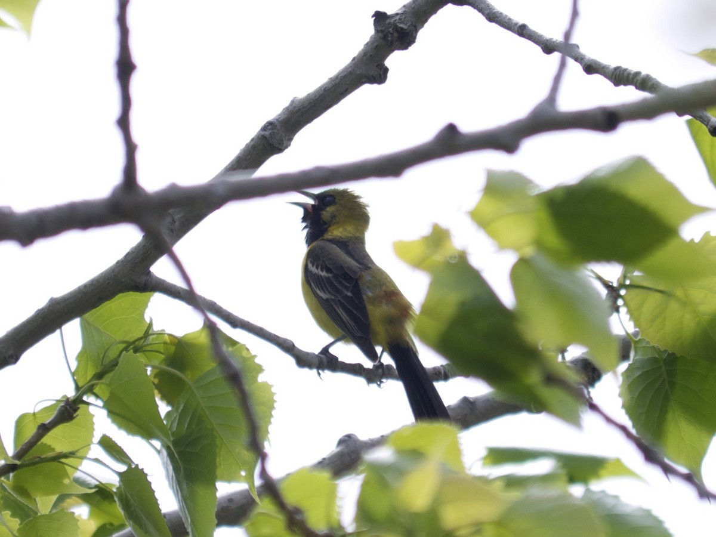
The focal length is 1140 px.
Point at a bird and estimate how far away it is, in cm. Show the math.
Location: (359, 293)
Endpoints: (304, 190), (426, 418)
Size in pixels = √((426 - 304)² + (418 - 190)²) = 259 px
Actual size ≈ 15.5 cm
Depth = focal length × actual size / size in pixels = 1140 × 15.5 / 259 = 68.2 cm
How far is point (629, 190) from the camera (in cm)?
28.2
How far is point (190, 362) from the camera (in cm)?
40.9
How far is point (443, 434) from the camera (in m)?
0.28
